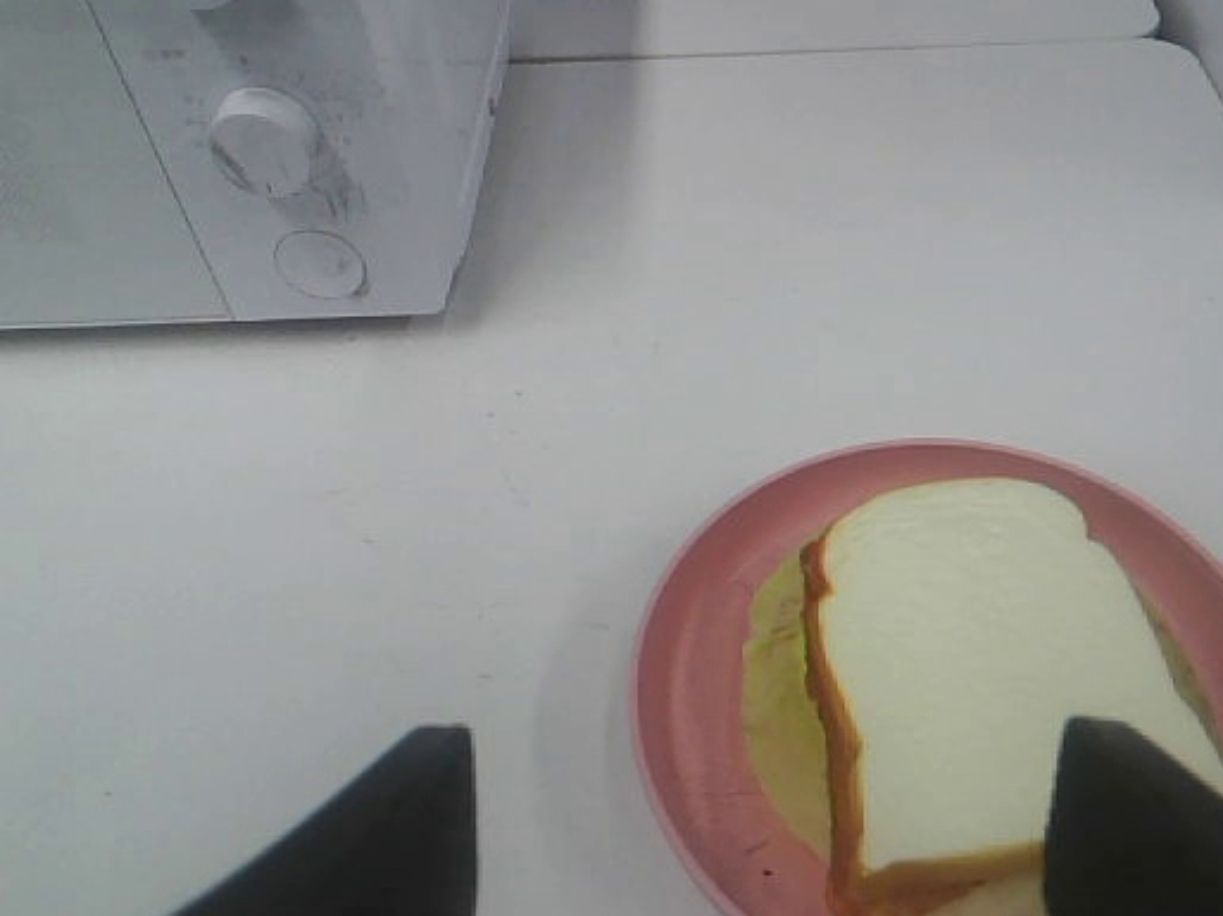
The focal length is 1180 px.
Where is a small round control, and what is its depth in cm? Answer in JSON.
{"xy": [267, 139], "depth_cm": 43.7}
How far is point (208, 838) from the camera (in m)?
0.383
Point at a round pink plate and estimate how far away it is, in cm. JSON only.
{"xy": [738, 848], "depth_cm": 36.8}
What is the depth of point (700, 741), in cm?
39.0
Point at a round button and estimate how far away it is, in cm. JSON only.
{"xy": [320, 265], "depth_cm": 50.0}
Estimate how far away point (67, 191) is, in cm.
47.1
